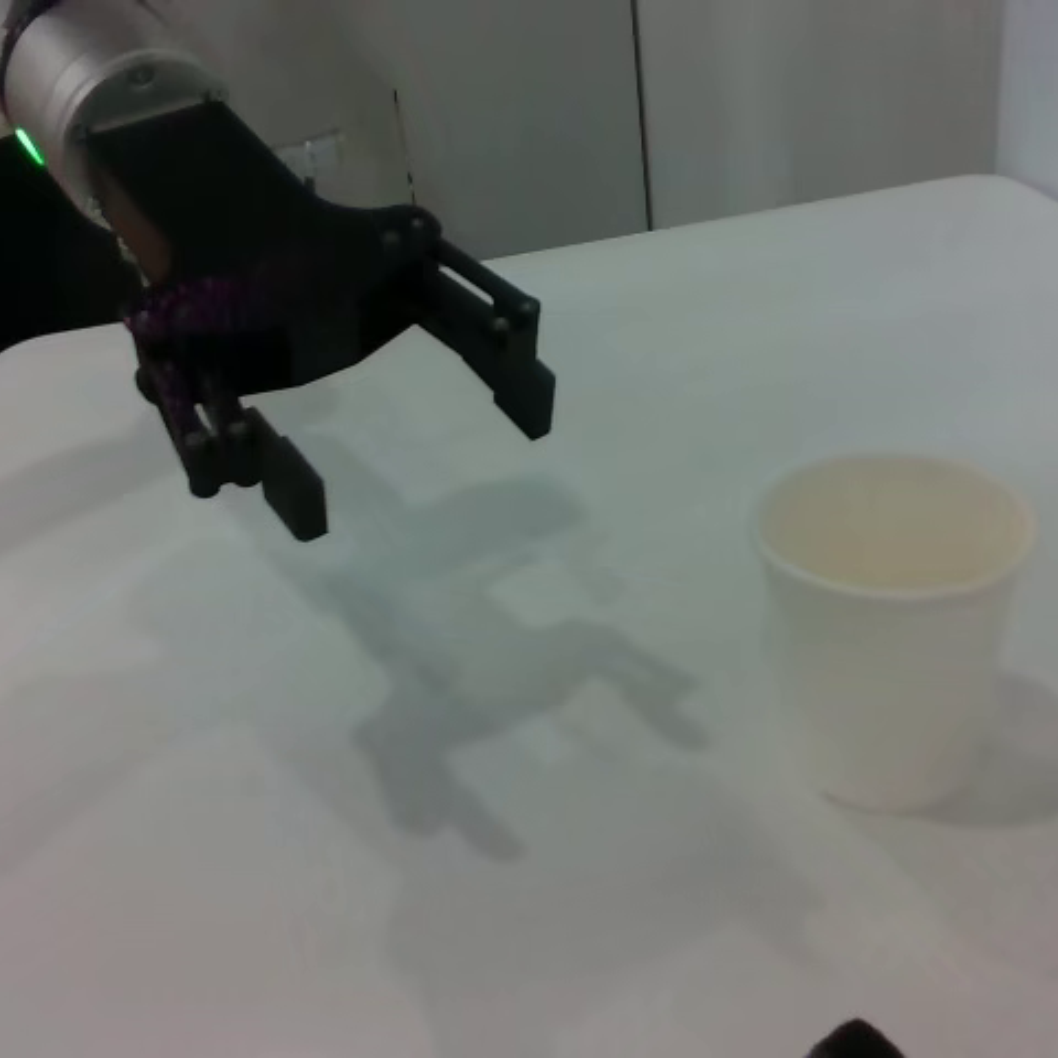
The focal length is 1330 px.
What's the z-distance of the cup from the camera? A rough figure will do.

0.34 metres

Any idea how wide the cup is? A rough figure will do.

0.06 metres

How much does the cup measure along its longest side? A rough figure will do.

0.10 metres

